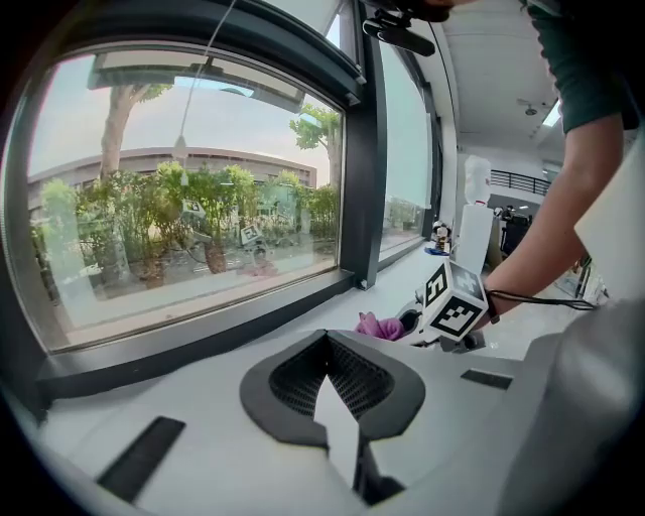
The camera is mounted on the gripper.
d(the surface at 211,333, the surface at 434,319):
35.0 cm.
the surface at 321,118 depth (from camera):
37.2 cm.
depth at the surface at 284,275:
42.5 cm.
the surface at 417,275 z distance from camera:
65.4 cm.
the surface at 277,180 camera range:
34.5 cm.
